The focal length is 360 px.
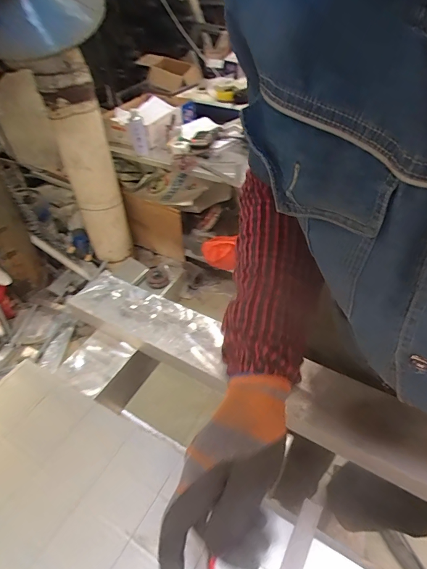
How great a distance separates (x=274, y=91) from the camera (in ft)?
0.79

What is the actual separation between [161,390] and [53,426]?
0.89m

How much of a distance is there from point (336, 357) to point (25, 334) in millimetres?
1483

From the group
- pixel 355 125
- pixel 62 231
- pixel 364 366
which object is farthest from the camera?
pixel 62 231

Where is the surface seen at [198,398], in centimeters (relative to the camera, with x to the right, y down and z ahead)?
(-5.7, 44.5, 139.2)

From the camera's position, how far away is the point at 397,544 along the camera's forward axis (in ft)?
3.31

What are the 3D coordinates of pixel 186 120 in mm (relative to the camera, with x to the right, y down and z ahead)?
(-129, -790, 1717)

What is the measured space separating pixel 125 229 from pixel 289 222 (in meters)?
1.48

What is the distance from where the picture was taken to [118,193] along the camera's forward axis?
66.08 inches

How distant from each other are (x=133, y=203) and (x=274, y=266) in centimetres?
156.9

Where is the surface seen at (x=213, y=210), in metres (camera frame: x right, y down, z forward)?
(0.002, -0.392, 1.877)

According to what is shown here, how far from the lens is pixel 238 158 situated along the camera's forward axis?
1.52 metres

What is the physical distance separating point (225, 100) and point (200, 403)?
1.47 meters

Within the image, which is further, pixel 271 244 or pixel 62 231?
pixel 62 231

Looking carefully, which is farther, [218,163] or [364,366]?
[218,163]

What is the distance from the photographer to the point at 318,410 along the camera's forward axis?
497mm

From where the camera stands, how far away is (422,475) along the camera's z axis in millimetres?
430

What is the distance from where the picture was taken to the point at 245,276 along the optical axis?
0.40 m

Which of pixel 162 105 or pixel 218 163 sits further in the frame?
pixel 162 105

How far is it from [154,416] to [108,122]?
132.3cm

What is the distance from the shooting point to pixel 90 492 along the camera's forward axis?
0.43 metres

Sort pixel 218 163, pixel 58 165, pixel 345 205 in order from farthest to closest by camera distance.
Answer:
pixel 58 165, pixel 218 163, pixel 345 205

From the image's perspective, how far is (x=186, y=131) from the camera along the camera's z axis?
1641mm
